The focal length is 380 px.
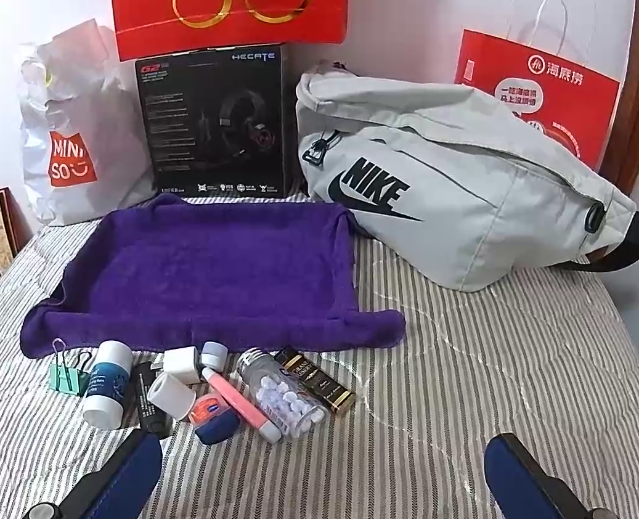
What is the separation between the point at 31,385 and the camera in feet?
0.97

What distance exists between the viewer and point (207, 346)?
31.5 centimetres

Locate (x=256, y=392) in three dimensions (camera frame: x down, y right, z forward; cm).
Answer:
(10.3, -5.0, 28.1)

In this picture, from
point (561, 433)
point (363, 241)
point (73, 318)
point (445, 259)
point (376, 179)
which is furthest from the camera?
point (363, 241)

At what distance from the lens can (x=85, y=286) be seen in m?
0.40

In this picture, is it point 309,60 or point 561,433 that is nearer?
point 561,433

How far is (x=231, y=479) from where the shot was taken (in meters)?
0.24

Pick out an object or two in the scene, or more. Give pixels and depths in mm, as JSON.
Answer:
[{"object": "pink tube", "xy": [243, 404], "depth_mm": 276}, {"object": "red paper bag", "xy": [538, 90], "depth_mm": 410}, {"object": "grey Nike bag", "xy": [458, 183], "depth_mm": 355}, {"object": "white tape roll", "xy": [170, 396], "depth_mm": 267}, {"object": "purple towel", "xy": [217, 275], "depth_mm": 419}]

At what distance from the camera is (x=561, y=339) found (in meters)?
0.35

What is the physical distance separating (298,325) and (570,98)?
474mm

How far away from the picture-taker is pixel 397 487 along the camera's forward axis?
234 millimetres

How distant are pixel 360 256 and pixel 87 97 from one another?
424 mm

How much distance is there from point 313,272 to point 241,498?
254mm

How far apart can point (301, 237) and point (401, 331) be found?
191 millimetres

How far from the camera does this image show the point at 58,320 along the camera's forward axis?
0.32m

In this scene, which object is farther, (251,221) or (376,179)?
(251,221)

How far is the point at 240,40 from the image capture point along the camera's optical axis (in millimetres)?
421

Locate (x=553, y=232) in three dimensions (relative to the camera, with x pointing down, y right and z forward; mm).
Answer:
(-36, 230, 326)
